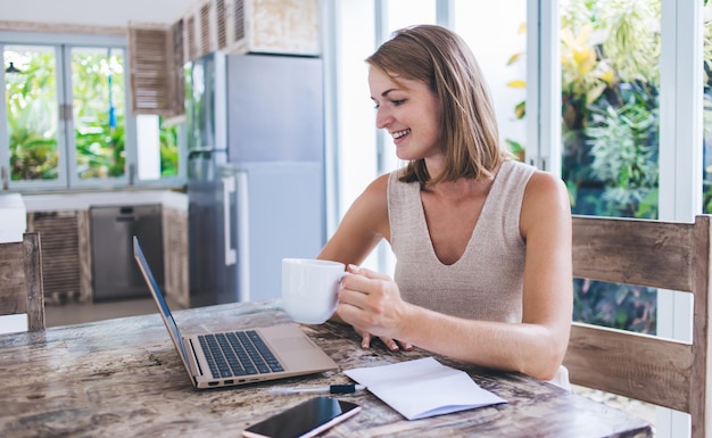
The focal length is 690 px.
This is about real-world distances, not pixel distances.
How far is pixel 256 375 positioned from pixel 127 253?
190 inches

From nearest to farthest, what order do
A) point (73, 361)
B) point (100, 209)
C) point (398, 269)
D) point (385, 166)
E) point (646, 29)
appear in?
point (73, 361)
point (398, 269)
point (646, 29)
point (385, 166)
point (100, 209)

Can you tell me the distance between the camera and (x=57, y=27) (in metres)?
5.54

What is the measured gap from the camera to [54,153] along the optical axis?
575cm

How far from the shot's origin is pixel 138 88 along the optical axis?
558 centimetres

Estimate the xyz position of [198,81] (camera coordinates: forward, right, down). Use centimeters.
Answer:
(409, -93, -81)

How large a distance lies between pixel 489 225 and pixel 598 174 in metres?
1.29

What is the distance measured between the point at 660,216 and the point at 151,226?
434cm

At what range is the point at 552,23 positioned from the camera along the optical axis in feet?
8.39

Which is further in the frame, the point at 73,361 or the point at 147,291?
the point at 147,291

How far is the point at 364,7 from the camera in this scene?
398 cm

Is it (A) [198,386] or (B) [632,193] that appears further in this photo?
(B) [632,193]

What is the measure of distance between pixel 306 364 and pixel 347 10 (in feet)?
10.5

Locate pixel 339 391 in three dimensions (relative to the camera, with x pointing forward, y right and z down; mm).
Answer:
(943, -22, 236)

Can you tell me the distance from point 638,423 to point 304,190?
3133mm

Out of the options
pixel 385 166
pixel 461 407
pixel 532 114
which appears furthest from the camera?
pixel 385 166

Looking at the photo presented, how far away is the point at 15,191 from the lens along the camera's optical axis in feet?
18.4

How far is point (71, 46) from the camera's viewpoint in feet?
18.7

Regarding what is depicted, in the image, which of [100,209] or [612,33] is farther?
[100,209]

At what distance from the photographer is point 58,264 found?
539 cm

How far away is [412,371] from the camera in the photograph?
3.37 ft

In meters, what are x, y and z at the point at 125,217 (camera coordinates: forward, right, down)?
(5.54, -1.84, -0.01)

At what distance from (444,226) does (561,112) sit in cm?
133
